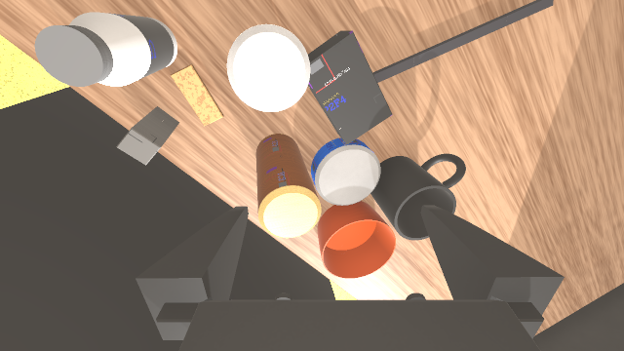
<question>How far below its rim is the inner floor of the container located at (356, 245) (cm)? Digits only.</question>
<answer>5.2</answer>
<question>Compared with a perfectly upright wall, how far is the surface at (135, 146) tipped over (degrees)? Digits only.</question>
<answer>90</answer>
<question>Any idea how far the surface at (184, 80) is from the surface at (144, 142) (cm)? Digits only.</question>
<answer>8.2</answer>
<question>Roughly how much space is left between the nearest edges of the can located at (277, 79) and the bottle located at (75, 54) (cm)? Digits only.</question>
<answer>5.6</answer>
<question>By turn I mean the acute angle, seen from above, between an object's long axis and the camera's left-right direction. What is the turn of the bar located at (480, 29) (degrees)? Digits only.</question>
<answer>21</answer>
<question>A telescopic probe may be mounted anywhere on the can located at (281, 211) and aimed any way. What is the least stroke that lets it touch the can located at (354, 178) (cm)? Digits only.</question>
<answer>1.8</answer>
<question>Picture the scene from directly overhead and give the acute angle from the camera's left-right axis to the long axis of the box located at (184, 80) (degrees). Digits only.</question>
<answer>67</answer>
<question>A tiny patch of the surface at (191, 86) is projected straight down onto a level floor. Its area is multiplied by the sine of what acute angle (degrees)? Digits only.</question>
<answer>90</answer>
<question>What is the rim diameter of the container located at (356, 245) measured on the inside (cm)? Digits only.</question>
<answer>10.1</answer>
